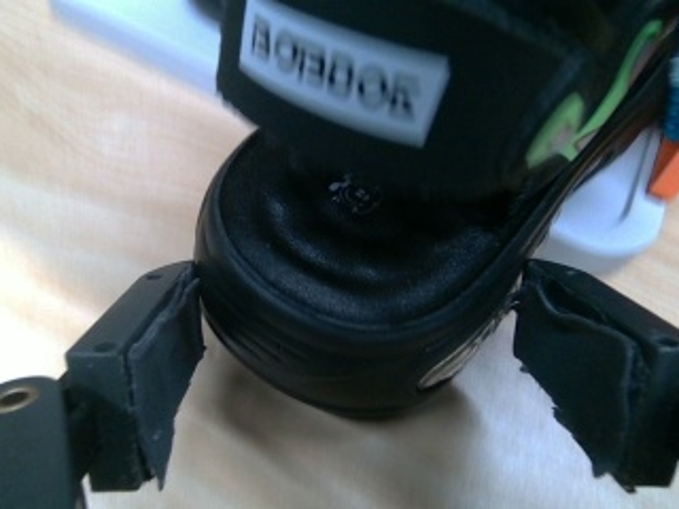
i need the depth for the spot located at x=359, y=287
Give it in inches.
3.0
How far away from the viewer does point x=650, y=251 sit (inches)?
5.9
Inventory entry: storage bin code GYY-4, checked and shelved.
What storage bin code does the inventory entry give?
The storage bin code is GYY-4.
Estimate, in the real 3D scene, the distance from the spot located at x=359, y=287 to point x=650, y=251. Give it in inches.
4.7
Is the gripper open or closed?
The gripper is open, with its two jaws apart.
Which has the lower depth value, point x=627, y=452 or point x=635, y=160?
point x=627, y=452
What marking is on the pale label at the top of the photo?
It has a row of dark capital letters printed on it.
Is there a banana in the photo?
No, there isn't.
